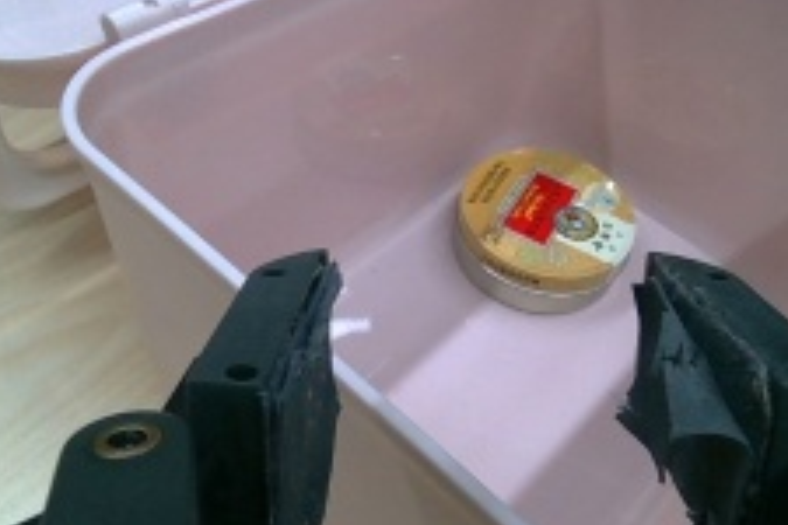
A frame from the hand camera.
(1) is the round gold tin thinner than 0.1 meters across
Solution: yes
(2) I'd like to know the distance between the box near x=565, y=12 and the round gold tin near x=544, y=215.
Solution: approximately 0.079 meters
